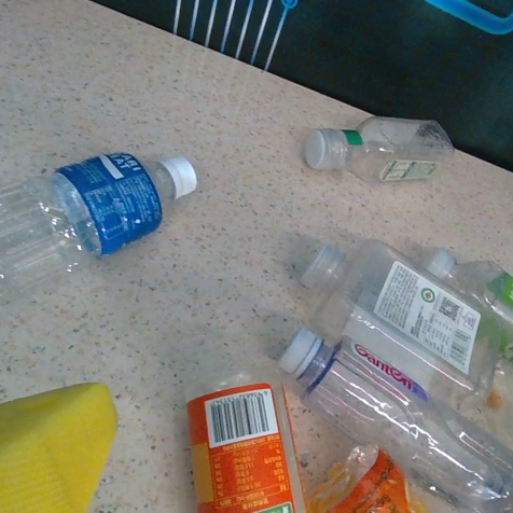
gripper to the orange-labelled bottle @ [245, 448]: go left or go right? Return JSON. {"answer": "left"}
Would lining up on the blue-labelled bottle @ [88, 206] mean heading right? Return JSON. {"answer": false}
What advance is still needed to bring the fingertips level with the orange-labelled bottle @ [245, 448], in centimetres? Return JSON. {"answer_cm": 7.8}
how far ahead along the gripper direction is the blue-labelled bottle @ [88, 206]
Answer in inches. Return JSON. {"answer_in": 6.7}
